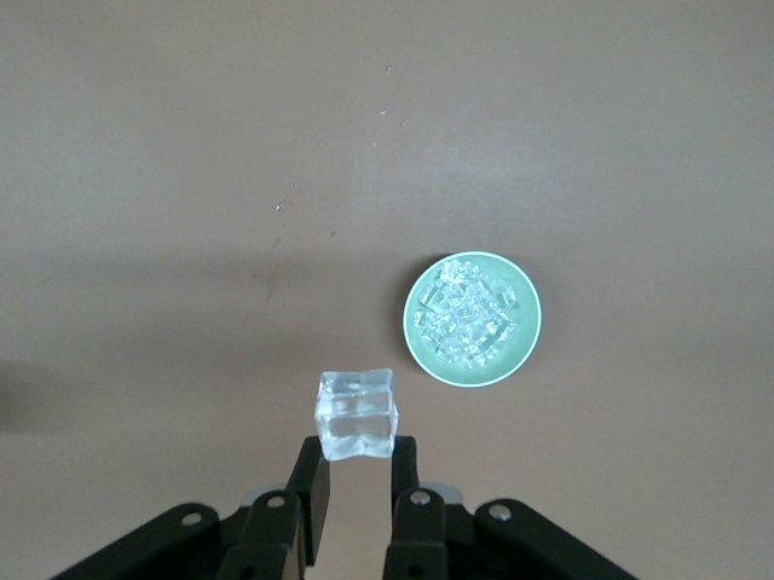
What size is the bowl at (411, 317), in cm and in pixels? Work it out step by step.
Actual span ≈ 13.6 cm
Edges: (403, 319), (541, 319)
Span in the image = 541 - 403 = 138 px
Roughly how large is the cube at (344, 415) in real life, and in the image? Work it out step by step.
Actual span ≈ 2.7 cm
Edges: (314, 417), (397, 413)
Span in the image = √((397 - 314)² + (417 - 413)²) = 83 px
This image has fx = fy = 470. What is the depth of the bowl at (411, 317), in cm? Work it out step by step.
Depth = focal length · actual span / span in the image = 470 · 13.6 / 138 = 46.3 cm
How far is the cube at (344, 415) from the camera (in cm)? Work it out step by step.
Depth = focal length · actual span / span in the image = 470 · 2.7 / 83 = 15.3 cm
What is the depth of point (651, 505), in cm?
55.3
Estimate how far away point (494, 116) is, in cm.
47.9
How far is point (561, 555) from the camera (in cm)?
9.3
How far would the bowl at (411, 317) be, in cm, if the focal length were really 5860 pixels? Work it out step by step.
Depth = focal length · actual span / span in the image = 5860 · 13.6 / 138 = 577.5 cm
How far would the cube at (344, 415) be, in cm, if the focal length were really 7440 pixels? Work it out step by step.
Depth = focal length · actual span / span in the image = 7440 · 2.7 / 83 = 242.0 cm
